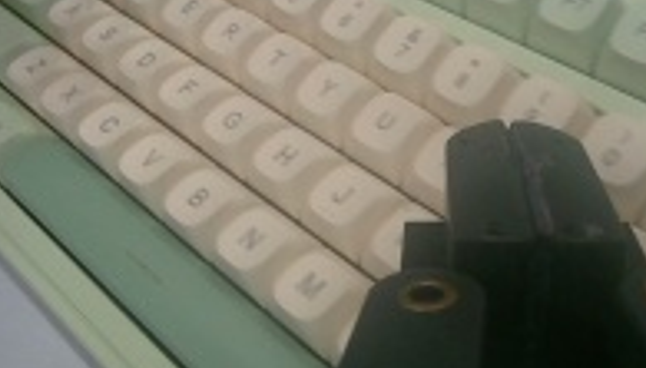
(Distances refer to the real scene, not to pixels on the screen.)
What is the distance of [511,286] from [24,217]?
142 mm

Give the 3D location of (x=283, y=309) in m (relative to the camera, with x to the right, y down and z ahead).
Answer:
(-0.007, 0.024, 0.142)

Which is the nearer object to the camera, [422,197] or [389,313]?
[389,313]

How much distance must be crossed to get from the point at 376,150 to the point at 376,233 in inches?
0.80

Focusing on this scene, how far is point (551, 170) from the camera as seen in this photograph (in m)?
0.090

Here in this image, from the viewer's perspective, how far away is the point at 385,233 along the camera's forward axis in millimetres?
142

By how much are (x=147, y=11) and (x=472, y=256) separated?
6.14 inches

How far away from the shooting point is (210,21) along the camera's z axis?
19.6 centimetres

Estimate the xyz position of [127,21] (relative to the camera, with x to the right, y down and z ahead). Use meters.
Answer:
(-0.052, -0.044, 0.209)

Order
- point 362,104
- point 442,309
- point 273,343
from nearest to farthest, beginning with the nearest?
point 442,309
point 273,343
point 362,104

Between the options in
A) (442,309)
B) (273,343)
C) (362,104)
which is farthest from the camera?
(362,104)

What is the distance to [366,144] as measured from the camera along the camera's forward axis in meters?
0.156

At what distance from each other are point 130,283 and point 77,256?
0.72 inches

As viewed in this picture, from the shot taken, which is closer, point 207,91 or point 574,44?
point 574,44

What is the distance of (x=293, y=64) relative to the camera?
17.6cm

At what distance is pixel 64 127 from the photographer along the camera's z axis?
7.62 inches

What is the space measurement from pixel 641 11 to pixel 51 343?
0.522 feet

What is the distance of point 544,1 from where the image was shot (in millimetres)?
153

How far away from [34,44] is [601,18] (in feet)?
0.505

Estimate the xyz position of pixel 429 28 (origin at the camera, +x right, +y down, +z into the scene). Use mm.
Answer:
(25, -36, 163)

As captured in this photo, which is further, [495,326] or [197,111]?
[197,111]

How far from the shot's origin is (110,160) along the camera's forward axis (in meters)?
0.181

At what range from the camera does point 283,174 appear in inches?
6.27
